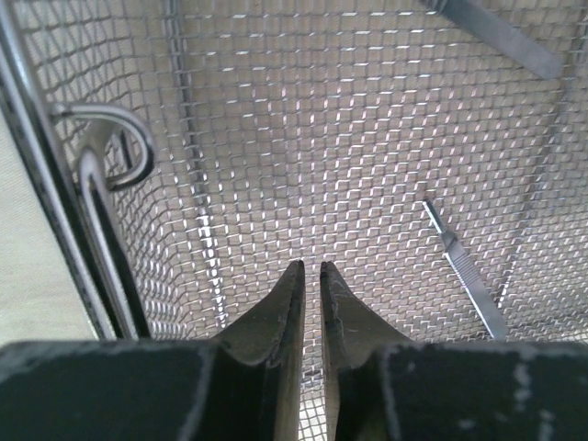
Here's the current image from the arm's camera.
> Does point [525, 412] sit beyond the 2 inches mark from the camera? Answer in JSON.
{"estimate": false}
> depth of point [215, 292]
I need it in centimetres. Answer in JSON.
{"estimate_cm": 17.7}
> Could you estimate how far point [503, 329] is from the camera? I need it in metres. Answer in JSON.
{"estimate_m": 0.233}
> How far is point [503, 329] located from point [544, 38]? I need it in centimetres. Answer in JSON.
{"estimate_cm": 16.4}
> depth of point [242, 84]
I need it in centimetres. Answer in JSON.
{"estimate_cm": 13.6}
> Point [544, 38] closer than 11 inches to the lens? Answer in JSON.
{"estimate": true}
